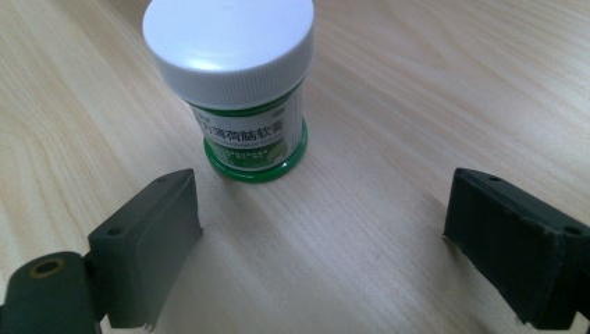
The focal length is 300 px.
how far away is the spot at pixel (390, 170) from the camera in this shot Around 4 inches.
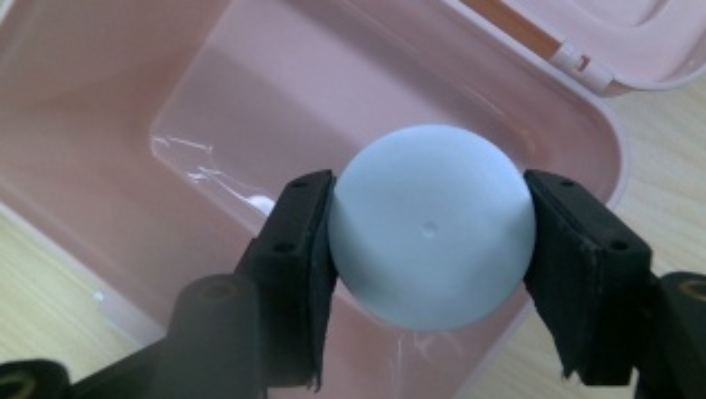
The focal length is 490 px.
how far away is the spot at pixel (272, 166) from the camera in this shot Around 12 inches.
